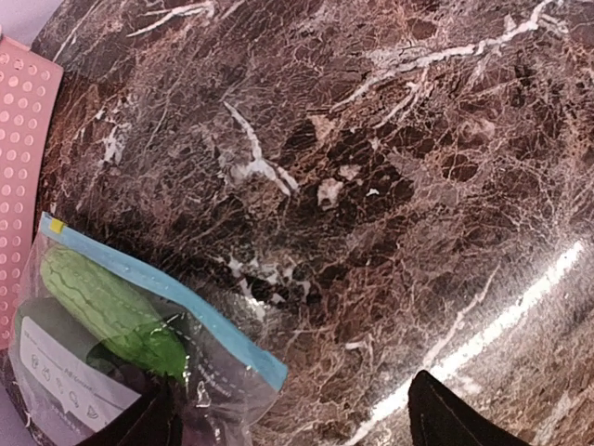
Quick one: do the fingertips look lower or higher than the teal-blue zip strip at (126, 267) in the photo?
lower
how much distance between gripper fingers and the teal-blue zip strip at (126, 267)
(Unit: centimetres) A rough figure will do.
13 cm
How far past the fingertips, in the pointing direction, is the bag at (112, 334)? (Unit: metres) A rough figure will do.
0.05 m
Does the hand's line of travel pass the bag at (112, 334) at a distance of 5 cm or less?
no
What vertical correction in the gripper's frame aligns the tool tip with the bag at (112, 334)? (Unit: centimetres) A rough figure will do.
down: 3 cm
